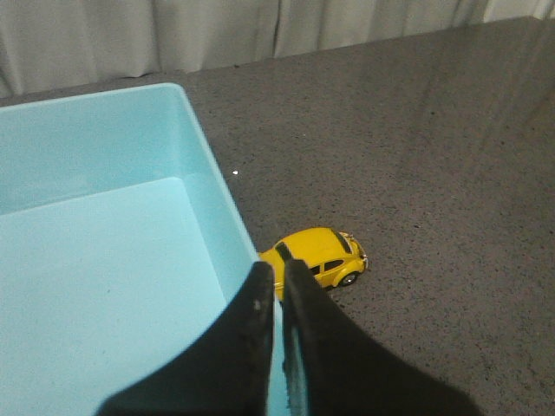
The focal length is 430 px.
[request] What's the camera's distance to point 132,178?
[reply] Maybe 0.414 m.
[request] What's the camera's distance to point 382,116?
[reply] Maybe 0.547 m.
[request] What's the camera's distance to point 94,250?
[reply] Maybe 0.364 m.
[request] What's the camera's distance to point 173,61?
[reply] Maybe 0.596 m.
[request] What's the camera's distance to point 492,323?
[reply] Maybe 0.340 m.
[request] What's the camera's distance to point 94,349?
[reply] Maybe 0.305 m.
